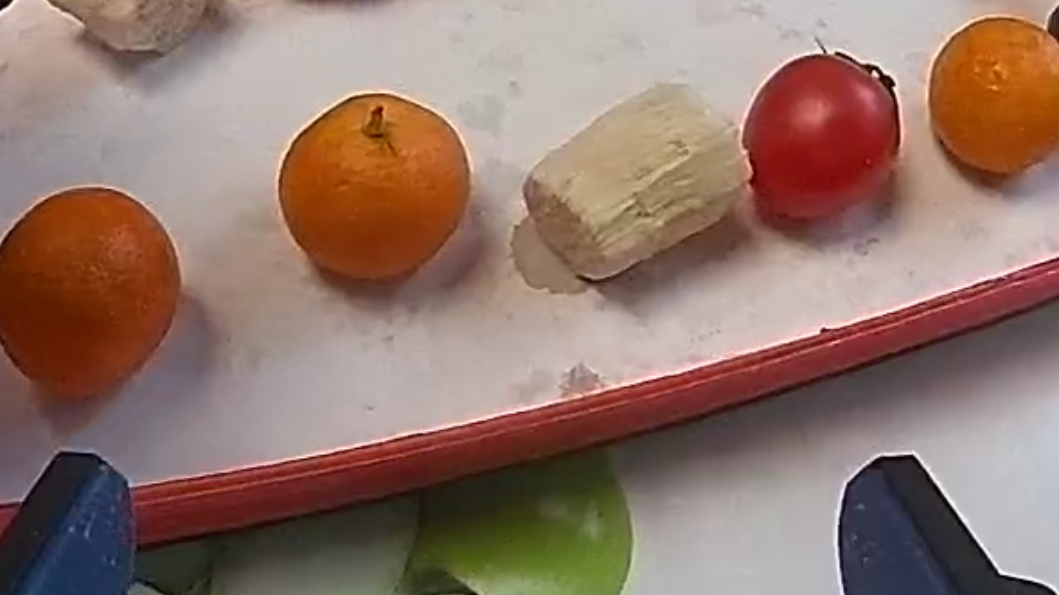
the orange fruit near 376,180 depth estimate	8 inches.
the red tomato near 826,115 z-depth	8 inches.
